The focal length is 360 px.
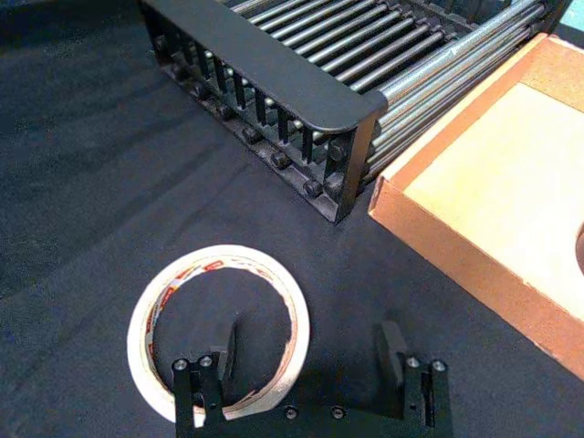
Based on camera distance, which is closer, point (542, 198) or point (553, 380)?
point (553, 380)

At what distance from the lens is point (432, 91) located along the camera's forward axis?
208 millimetres

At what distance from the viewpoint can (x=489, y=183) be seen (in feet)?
0.795

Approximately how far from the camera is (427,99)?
216 millimetres

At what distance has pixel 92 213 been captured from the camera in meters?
0.234

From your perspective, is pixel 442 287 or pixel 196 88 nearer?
pixel 442 287

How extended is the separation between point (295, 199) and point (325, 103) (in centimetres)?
9.0

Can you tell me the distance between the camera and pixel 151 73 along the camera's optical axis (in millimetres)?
315

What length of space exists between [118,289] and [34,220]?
0.083 meters

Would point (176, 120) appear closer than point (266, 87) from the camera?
No

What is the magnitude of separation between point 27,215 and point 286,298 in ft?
0.591

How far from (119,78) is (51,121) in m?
0.067

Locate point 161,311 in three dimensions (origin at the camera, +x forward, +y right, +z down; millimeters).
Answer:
(198, -74, 48)

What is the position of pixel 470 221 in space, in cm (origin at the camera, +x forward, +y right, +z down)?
(22.7, 11.1, -0.2)

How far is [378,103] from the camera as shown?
0.168m

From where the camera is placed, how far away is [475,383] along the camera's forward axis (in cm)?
17.8

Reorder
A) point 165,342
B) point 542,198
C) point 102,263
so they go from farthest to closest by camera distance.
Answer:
point 542,198 > point 102,263 > point 165,342

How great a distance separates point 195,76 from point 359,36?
14.8 centimetres

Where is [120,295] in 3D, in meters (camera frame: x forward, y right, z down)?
(0.203, -0.099, 0.040)

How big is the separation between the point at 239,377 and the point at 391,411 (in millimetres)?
76

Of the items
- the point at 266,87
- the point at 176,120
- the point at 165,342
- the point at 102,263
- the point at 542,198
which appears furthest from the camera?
the point at 176,120

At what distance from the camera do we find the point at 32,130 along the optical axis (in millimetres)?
275

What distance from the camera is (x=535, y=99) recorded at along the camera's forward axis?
0.949ft
